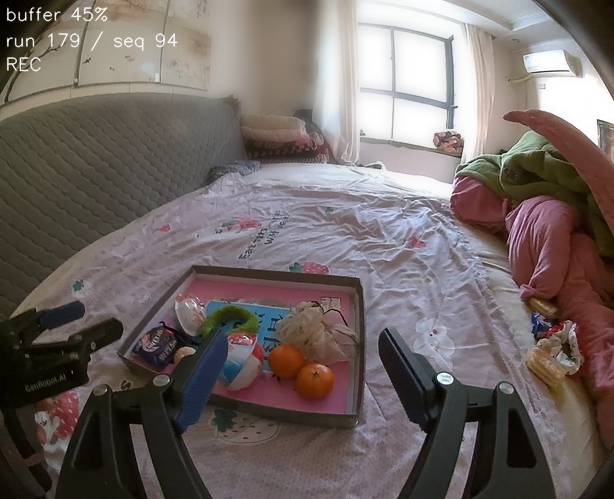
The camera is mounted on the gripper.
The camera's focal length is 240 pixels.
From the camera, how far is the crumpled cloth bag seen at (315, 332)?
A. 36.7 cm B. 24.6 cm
B. 24.6 cm
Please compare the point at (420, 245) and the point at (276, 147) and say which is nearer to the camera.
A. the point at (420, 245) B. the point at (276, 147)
A. the point at (420, 245)
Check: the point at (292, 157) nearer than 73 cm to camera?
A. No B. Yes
A. No
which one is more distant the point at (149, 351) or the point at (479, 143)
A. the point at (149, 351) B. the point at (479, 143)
B. the point at (479, 143)
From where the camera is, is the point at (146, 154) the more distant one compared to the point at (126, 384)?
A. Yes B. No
A. Yes
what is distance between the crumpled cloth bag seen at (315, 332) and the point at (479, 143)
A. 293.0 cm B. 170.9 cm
A. 293.0 cm
